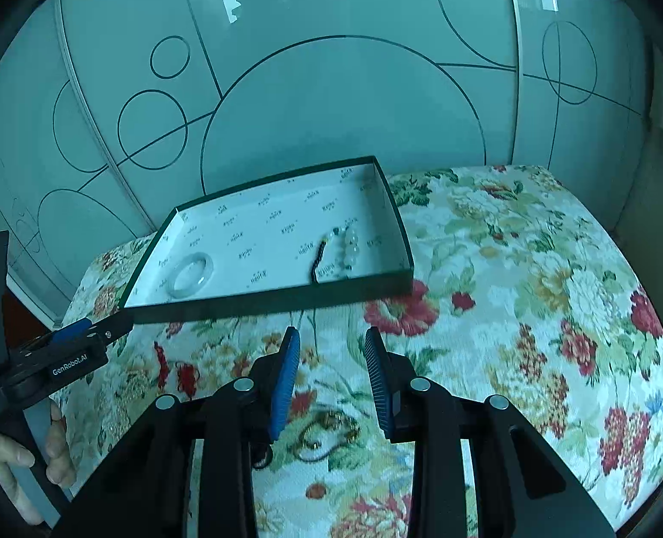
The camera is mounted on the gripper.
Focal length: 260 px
Prompt: What's the straight distance from the point at (x=464, y=128) over to the point at (x=238, y=355)? Answer in m. Round it.
Response: 0.44 m

Prompt: depth from camera for the point at (x=165, y=300)
Answer in m. Round it.
Response: 0.28 m

Prompt: How far does the point at (x=383, y=416) sit from the point at (x=326, y=309)? Answer in m. Round it.
Response: 0.16 m

Prompt: Length of the straight line joining the point at (x=165, y=300) and the point at (x=297, y=54)? Answer in m. Round it.
Response: 0.36 m

